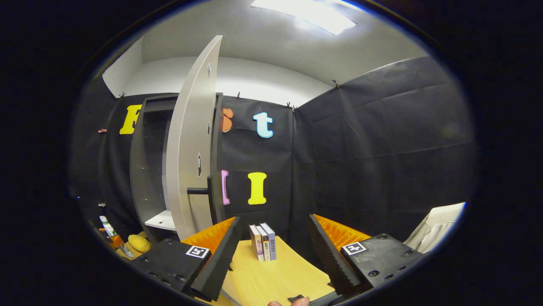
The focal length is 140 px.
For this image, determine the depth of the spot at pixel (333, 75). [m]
The camera is 1.583 metres from the spot at pixel (333, 75).
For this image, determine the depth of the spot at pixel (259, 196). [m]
The camera is 0.973 metres from the spot at pixel (259, 196).
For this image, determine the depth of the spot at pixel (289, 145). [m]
The camera is 1.149 metres from the spot at pixel (289, 145).
